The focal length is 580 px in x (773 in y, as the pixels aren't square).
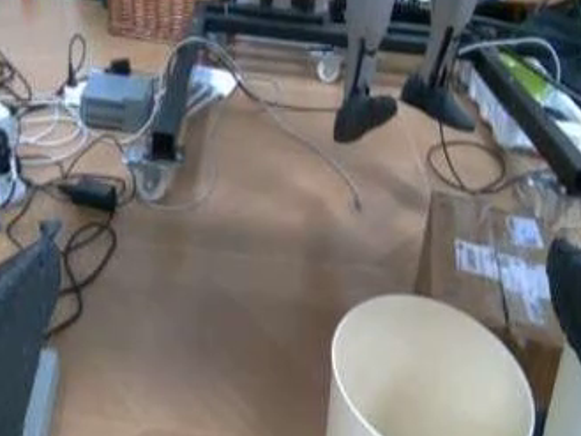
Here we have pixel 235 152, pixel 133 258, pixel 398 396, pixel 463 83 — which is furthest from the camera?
pixel 463 83

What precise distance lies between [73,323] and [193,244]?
1.026 ft

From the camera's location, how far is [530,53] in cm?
209.0

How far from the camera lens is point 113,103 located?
61.34 inches

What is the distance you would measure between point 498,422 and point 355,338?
18.3 cm

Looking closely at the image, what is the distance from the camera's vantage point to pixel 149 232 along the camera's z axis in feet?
4.141

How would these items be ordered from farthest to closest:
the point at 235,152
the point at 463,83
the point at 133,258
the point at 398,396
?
the point at 463,83, the point at 235,152, the point at 133,258, the point at 398,396

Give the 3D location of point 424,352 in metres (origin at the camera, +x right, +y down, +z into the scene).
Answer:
(0.176, 0.133, 0.766)

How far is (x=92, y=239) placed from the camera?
48.06 inches

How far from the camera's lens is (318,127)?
5.745ft

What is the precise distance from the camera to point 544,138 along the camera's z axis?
150.4 centimetres

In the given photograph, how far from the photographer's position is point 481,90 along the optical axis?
1.931 meters

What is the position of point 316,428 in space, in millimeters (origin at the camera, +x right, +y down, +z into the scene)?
(42, 257, 930)

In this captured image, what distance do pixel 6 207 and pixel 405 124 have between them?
1.188 m

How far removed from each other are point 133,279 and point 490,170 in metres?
1.068

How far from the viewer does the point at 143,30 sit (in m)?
2.115

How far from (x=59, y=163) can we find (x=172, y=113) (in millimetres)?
338

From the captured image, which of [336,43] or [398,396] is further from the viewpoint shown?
[336,43]

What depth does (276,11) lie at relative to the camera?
2035 millimetres

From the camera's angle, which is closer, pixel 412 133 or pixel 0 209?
pixel 0 209

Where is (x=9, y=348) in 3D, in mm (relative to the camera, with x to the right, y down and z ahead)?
(-47, 16, 91)

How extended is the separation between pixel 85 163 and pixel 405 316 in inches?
38.82

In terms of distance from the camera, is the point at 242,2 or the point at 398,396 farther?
the point at 242,2
